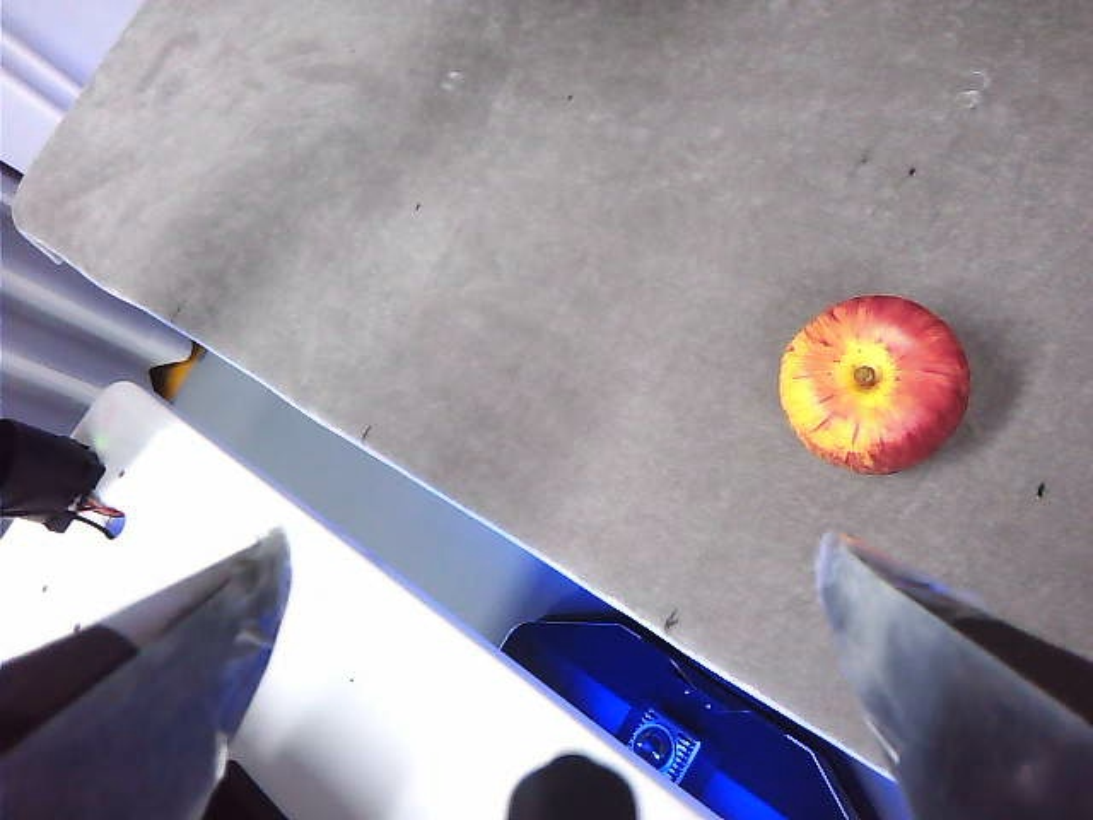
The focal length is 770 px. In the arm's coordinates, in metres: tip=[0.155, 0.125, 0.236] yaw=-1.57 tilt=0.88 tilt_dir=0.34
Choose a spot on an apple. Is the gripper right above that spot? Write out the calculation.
Apple: pixel (875, 380)
Where the gripper would land: (758, 685)
Offset right in the picture ~ 0.064 m
Offset up in the picture ~ 0.103 m
Picture right, in the arm's axes = (cos(yaw), sin(yaw)) = (cos(-1.57), sin(-1.57)) = (0.001, -1.000)
Picture up, in the arm's axes = (-sin(yaw), cos(yaw)) = (1.000, 0.001)
Move = offset right * picture right + offset up * picture up = 0.064 * (0.001, -1.000) + 0.103 * (1.000, 0.001) = (0.103, -0.064) m
Target = tip + move = (0.155, 0.125) + (0.103, -0.064) = (0.258, 0.061) m
Distance to move = sqrt(0.103**2 + (-0.064)**2) = 0.121 m
Lined up (within 0.02 m)? 0.121 >= 0.02, so no
